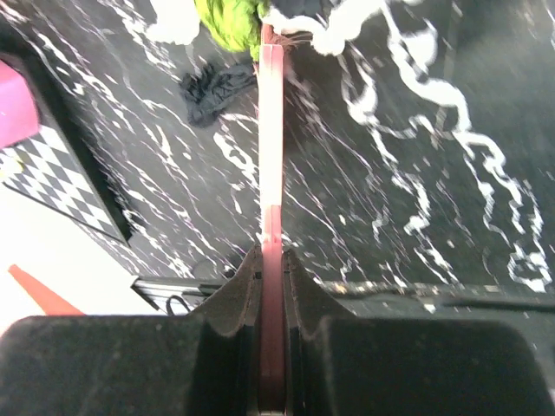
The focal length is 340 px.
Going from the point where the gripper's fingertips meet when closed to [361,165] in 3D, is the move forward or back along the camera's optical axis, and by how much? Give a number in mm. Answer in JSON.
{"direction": "forward", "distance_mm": 95}

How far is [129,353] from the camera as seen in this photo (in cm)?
3.1

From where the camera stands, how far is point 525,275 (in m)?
0.24

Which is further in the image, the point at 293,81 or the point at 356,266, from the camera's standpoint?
the point at 356,266

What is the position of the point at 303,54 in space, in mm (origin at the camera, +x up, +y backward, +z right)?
(96, -206, 15)

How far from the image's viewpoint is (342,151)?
244mm

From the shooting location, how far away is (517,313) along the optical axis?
279 mm

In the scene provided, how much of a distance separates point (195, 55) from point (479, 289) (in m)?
0.29

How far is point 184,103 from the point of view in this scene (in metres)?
0.29

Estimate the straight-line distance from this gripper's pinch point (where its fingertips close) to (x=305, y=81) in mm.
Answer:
126

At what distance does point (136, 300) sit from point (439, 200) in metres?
0.76

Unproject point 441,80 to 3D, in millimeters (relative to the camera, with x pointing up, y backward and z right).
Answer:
(70, -179, 87)

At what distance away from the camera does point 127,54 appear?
275 mm

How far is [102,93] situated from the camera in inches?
12.92

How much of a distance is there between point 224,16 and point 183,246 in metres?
0.36

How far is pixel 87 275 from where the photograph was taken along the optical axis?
0.73 metres

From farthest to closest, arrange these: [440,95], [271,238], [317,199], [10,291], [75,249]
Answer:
[75,249] → [10,291] → [317,199] → [440,95] → [271,238]

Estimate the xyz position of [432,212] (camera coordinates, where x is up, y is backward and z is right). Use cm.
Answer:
(-0.1, -24.5, 11.2)

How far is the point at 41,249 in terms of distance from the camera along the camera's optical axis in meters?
0.68

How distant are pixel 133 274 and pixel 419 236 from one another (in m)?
0.65

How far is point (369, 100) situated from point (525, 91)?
78 mm

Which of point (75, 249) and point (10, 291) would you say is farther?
point (75, 249)

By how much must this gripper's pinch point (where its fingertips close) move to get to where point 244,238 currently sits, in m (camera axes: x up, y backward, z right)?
(-0.012, -0.251, -0.038)

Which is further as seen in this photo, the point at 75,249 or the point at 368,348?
the point at 75,249

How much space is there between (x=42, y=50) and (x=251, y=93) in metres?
0.23

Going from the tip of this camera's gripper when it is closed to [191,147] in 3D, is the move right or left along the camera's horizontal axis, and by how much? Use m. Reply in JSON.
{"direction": "left", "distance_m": 0.081}

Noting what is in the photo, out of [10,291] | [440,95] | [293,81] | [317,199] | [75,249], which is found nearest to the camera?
[440,95]
